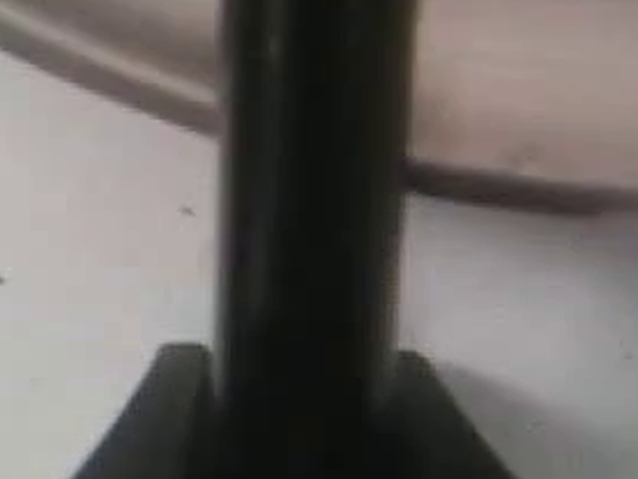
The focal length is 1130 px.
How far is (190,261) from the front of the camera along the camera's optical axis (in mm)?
122

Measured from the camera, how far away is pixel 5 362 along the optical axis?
131 millimetres

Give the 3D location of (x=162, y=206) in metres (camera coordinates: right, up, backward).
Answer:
(-0.017, 0.004, -0.119)

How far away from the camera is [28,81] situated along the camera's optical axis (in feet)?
0.379

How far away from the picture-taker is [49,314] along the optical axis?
0.418 ft

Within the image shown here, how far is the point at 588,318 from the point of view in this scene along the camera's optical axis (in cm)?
11.6

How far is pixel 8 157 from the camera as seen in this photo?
0.392ft

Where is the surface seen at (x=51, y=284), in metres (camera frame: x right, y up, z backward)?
(-0.030, -0.005, -0.126)

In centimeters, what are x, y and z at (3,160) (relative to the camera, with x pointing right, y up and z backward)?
(-3.4, 0.8, -12.0)

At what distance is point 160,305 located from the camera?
124 mm

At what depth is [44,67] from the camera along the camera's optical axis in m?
0.114

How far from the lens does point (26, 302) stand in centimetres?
12.7
